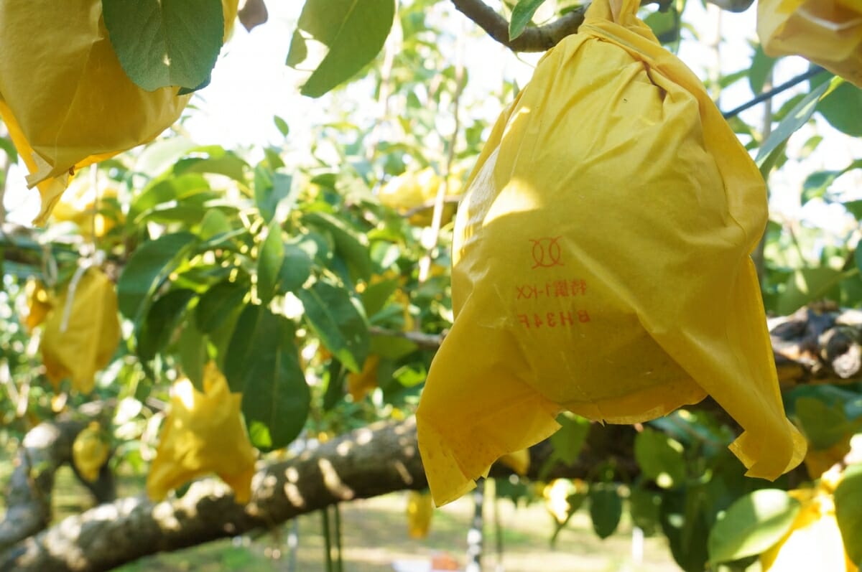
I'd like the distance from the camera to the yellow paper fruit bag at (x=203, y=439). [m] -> 1.620 m.
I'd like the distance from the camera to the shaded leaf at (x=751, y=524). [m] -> 1.361 m.
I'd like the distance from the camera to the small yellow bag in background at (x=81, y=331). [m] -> 1.714 m.
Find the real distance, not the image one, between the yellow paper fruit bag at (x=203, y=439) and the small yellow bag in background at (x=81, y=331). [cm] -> 24.1 cm.
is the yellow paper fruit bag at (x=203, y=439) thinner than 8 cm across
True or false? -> False.
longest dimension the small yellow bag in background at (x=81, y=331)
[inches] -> 6.5 in.
